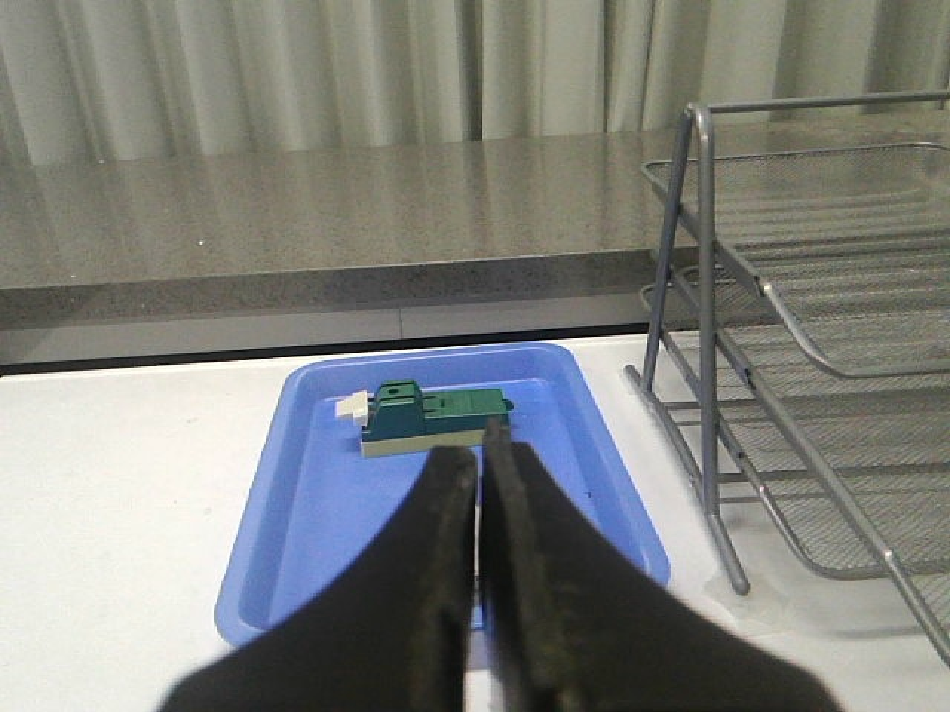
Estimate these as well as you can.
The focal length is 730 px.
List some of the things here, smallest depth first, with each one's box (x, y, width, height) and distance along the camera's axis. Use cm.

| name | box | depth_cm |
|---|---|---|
| blue tray | [215, 343, 454, 302] | 53.4 |
| green plastic part | [362, 380, 152, 77] | 56.9 |

